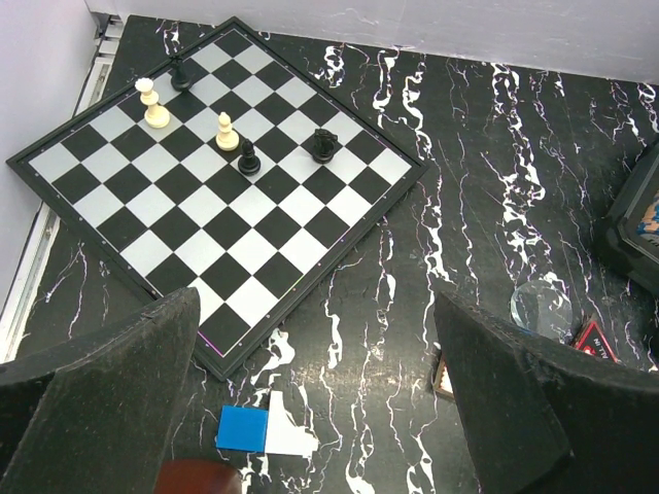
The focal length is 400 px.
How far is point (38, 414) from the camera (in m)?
0.065
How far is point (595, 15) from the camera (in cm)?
49.5
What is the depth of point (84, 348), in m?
0.088
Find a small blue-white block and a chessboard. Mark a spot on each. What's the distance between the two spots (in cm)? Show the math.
Small blue-white block: at (243, 426), depth ≈ 32.6 cm
Chessboard: at (163, 201), depth ≈ 40.7 cm
Offset in the image plane ≈ 21.6 cm
Depth offset = 40.7 − 32.6 = 8.1 cm
Total distance = √(offset in the image plane² + depth offset²) = √(21.6² + 8.1²) = 23.1 cm
